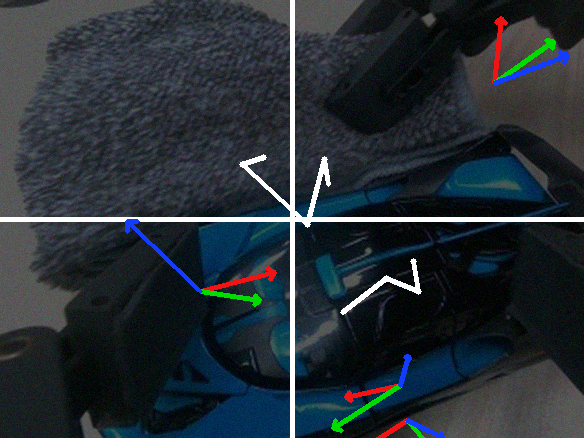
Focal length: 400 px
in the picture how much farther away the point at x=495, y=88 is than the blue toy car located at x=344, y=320 100 mm
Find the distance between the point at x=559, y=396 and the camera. 110 mm
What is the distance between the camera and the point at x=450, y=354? 93 mm
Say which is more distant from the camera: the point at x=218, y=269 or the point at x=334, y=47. the point at x=334, y=47
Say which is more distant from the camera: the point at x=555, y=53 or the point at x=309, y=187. the point at x=555, y=53
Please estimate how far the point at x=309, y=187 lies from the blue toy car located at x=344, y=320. 46 mm
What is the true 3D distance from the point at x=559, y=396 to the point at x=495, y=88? 144 mm
